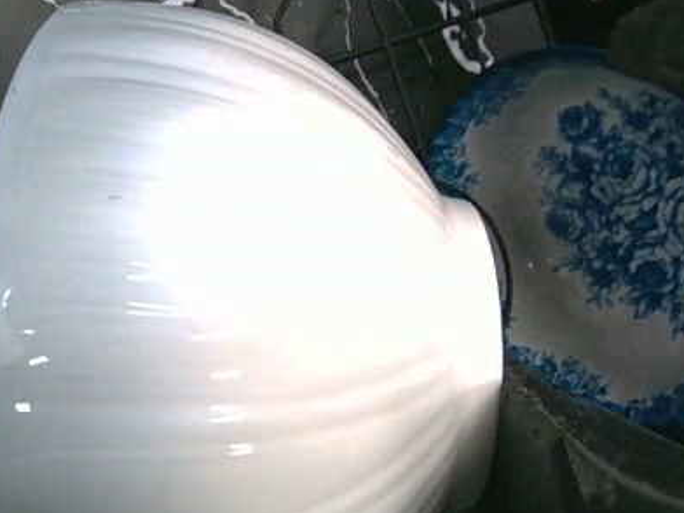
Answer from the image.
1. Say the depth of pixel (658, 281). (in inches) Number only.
9.1
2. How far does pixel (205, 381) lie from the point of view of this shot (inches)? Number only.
3.1
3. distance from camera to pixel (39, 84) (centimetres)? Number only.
8.6
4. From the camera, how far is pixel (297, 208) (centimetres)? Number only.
9.0
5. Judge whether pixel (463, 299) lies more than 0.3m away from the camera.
no
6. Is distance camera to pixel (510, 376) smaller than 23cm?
yes
